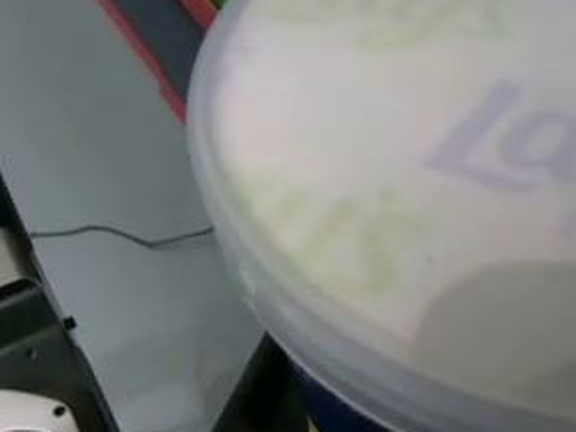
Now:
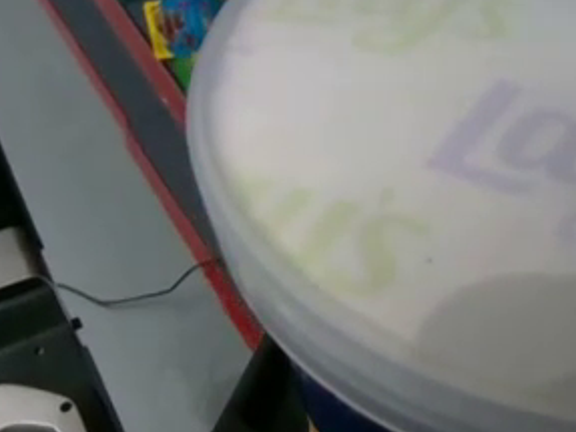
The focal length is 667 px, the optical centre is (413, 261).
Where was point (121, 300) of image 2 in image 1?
[164, 241]
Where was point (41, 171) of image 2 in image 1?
[76, 119]
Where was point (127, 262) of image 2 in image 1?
[165, 203]
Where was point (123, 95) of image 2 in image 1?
[152, 42]
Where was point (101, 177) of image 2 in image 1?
[135, 124]
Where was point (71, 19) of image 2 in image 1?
out of view
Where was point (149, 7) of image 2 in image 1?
out of view
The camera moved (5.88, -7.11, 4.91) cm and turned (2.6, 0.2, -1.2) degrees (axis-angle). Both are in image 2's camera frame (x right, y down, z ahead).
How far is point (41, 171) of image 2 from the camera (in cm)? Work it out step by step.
Match in image 1: (76, 119)
Lens distortion: small
With the camera's turn undone = (76, 119) rotated by (-2.6, -0.2, 1.2) degrees = (79, 143)
Shift in x = 79 - 41 = 38 px
Pixels from centre = 79 - 413 = -334 px
Depth = (focal length × move right - pixels from centre × move ahead) / shift = (667 × 5.88 - (-334) × 4.91) / 38 = (3921.96 - (-1639.94)) / 38 = 5561.9 / 38 = 146.4 cm
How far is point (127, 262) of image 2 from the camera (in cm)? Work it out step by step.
Match in image 1: (165, 203)
Lens distortion: small
With the camera's turn undone = (165, 203) rotated by (-2.6, -0.2, 1.2) degrees = (164, 228)
Shift in x = 164 - 127 = 37 px
Pixels from centre = 164 - 413 = -249 px
Depth = (focal length × move right - pixels from centre × move ahead) / shift = (667 × 5.88 - (-249) × 4.91) / 37 = (3921.96 - (-1222.59)) / 37 = 5144.55 / 37 = 139.0 cm
